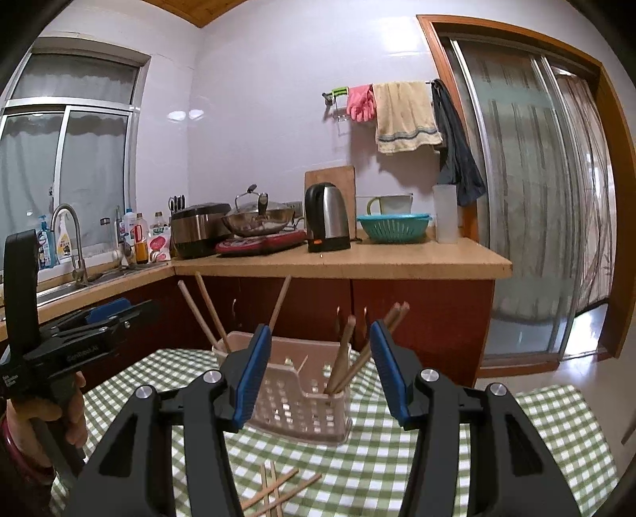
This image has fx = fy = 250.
What distance is the spot at (164, 103) from the camera at?
Answer: Somewhere near 118.1 centimetres.
In this picture, how far from the camera is the spot at (424, 155)?
Answer: It's roughly 95.5 centimetres from the lens.
Could you estimate how far the spot at (328, 84) is from the camera?
Answer: It's about 102.5 centimetres away.
Estimate the distance from the camera to the spot at (270, 89).
Answer: Approximately 114.0 centimetres.
How far away from the viewer does the spot at (385, 229) sit?
Answer: Looks like 83.9 centimetres.
camera to the spot at (376, 83) distance pls
Answer: The camera is 93.6 centimetres from the spot at (376, 83).
How far does the spot at (328, 84) sit from the spot at (322, 412)?
Answer: I get 137.8 centimetres.
